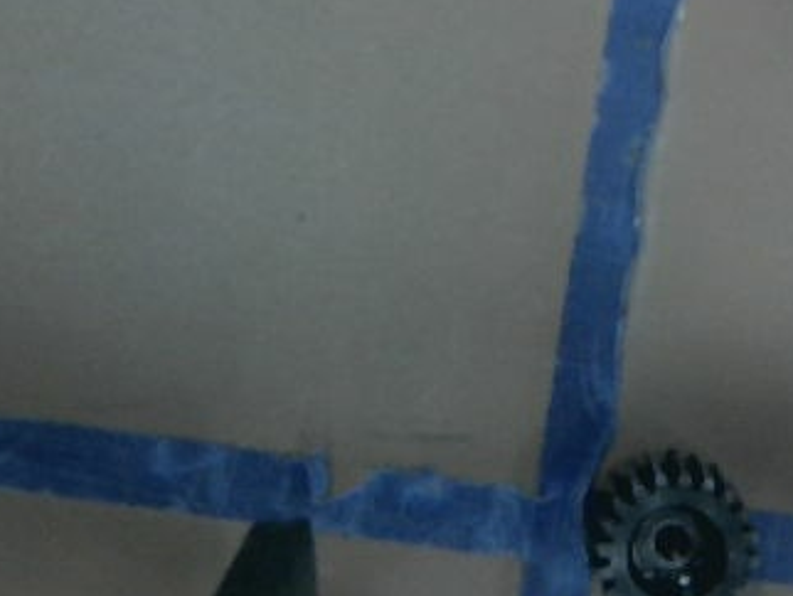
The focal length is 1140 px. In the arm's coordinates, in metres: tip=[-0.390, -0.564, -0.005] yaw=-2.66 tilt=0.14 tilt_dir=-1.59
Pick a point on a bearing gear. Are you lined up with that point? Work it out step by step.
Bearing gear: pixel (668, 533)
Going straight down, the gripper lands at: (646, 542)
Gap right in the picture ~ 0.002 m
Gap up in the picture ~ 0.002 m
Picture right, in the arm's axes = (cos(yaw), sin(yaw)) = (cos(-2.66), sin(-2.66)) = (-0.886, -0.463)
Picture up, in the arm's axes = (-sin(yaw), cos(yaw)) = (0.463, -0.886)
Move = gap right * picture right + gap up * picture up = 0.002 * (-0.886, -0.463) + 0.002 * (0.463, -0.886) = (-0.001, -0.003) m
Target = tip + move = (-0.390, -0.564) + (-0.001, -0.003) = (-0.391, -0.567) m
Distance to move = sqrt((-0.001)**2 + (-0.003)**2) = 0.003 m
Lined up (within 0.02 m)? 0.003 < 0.02, so yes
